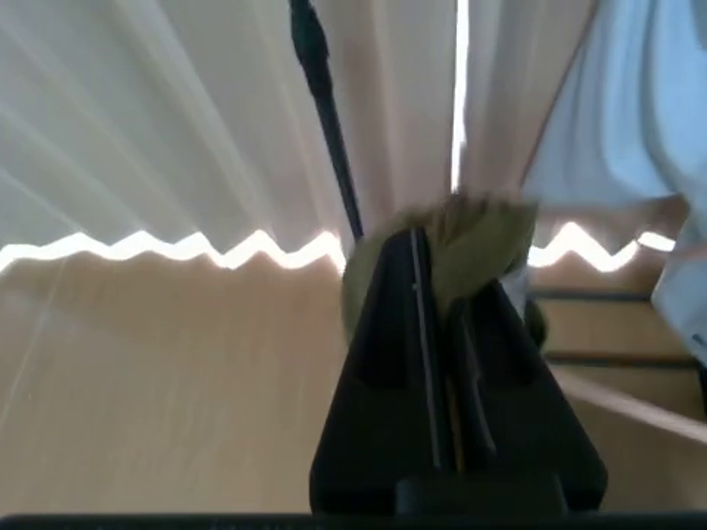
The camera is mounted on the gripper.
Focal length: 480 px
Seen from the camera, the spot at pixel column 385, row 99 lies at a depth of 826 millimetres.
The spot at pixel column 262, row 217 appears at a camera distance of 1171 millimetres.
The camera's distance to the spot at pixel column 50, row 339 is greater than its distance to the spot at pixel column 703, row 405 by 419 millimetres.
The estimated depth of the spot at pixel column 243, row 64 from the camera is 784 millimetres.
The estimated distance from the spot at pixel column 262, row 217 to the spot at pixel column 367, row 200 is 260 millimetres.
